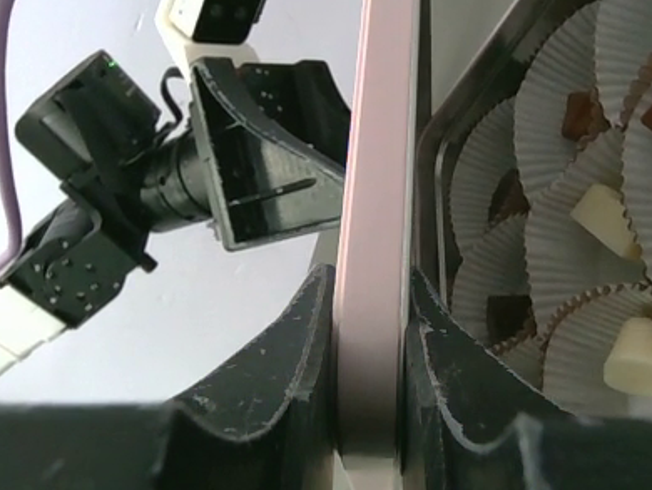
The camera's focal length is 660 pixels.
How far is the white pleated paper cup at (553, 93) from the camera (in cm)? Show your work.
Real span ≈ 7.9 cm
Opposite edges: (526, 194), (576, 11)
Span in pixels = √((576 - 526)² + (194 - 11)²) = 190 px
Distance = focal length × real span / span in pixels = 660 × 7.9 / 190 = 27.4 cm
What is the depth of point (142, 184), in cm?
40.8
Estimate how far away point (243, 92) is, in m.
0.334
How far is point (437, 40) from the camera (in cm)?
51.5
